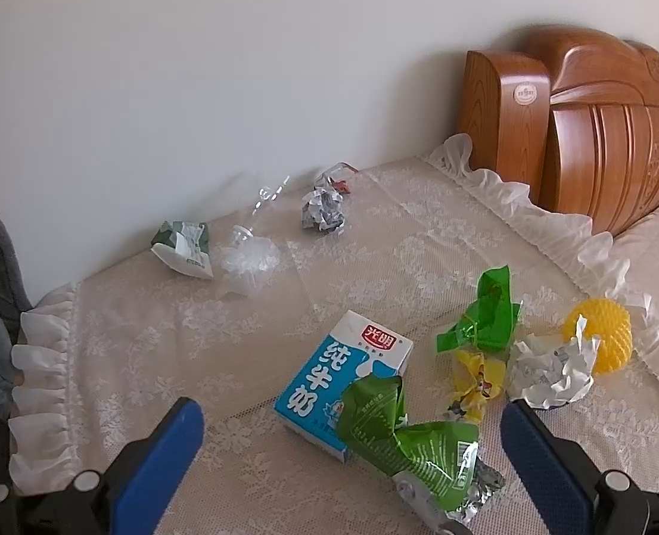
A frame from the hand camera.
Give me the range from the camera to the blue milk carton located at [325, 380]. Answer in cm. Just the number.
26.3
Who is nearer to the camera, the surface at [297, 246] or the green wrapper located at [405, 436]?
green wrapper located at [405, 436]
Depth estimate for the surface at [373, 233], please. Answer in cm. Just the number.
44.7
How much distance separates the camera from the surface at [152, 191]? Answer in cm. Just the number.
43.6
How far apart, point to point, are the blue milk carton located at [325, 380] and the green wrapper located at [405, 436]? Answer in cm. Just the number.
7.4
How far away from the viewer does the surface at [618, 281] sit? Answer in cm. Just the number.
33.2
